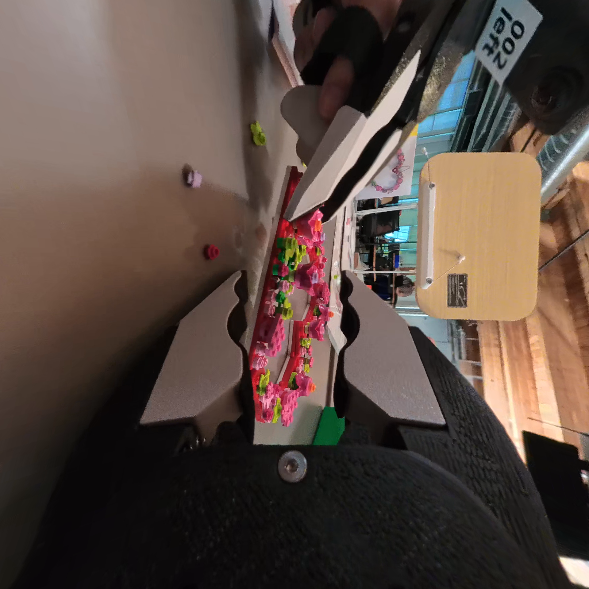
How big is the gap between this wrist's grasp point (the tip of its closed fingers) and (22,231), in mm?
114

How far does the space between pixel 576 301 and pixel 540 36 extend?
5016mm

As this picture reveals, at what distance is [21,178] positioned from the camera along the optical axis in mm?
61

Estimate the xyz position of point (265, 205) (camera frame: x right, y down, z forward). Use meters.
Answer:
(-0.022, -0.066, 0.183)

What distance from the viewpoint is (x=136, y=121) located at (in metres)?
0.088

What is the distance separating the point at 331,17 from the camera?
0.139 m

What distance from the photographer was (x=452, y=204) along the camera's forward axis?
1.665ft

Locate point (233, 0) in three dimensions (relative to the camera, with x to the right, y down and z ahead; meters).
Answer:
(-0.034, -0.166, 0.139)

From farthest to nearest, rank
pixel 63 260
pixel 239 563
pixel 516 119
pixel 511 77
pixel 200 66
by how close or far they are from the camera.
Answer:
pixel 516 119
pixel 511 77
pixel 200 66
pixel 63 260
pixel 239 563

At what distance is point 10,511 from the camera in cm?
6.1

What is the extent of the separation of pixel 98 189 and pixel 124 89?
0.123ft

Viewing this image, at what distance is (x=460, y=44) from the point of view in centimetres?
14.0

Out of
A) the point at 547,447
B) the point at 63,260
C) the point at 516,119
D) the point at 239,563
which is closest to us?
the point at 239,563

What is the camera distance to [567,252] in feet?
11.561

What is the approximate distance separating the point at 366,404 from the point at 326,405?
0.370m

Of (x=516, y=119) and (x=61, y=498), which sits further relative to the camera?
(x=516, y=119)

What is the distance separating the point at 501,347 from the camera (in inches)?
184.04

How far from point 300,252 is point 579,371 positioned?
16.535 feet

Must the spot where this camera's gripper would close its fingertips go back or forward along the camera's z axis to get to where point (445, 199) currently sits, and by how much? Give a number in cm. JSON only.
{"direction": "forward", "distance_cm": 35.5}

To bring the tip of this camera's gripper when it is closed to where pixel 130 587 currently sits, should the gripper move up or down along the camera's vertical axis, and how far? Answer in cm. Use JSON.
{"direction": "down", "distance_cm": 5.7}

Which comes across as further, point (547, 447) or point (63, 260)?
point (547, 447)

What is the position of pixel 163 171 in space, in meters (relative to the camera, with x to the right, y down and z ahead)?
(-0.053, -0.050, 0.099)

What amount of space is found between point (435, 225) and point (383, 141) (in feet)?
1.394

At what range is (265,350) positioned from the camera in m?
0.143

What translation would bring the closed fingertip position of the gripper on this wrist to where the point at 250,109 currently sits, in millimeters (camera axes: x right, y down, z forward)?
(-28, -106, 6)

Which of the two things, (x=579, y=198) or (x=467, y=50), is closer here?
(x=467, y=50)

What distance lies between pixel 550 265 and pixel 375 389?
17.493ft
